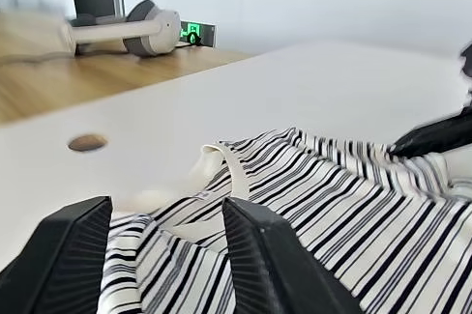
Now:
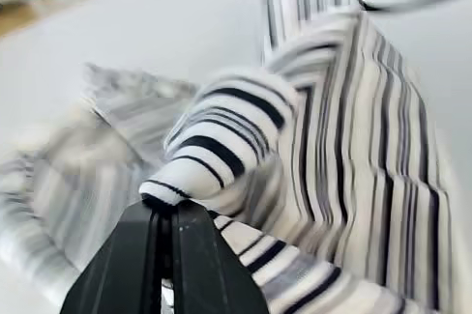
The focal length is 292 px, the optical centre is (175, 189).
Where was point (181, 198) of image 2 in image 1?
moved
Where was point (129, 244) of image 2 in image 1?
on the gripper
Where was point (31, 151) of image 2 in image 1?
[146, 212]
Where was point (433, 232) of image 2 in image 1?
out of view
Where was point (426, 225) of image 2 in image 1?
out of view
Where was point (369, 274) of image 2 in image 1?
out of view
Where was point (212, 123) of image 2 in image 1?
moved
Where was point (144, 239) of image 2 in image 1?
on the gripper
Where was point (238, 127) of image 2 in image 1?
moved
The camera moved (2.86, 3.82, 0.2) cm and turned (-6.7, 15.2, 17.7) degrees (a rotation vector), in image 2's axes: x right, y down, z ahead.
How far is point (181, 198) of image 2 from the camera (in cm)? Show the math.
Same point in image 1: it moved, so can't triangulate
Estimated depth ≈ 8.3 cm
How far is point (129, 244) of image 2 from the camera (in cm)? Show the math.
Same point in image 1: it moves with the camera, so can't triangulate
Estimated depth ≈ 6.8 cm
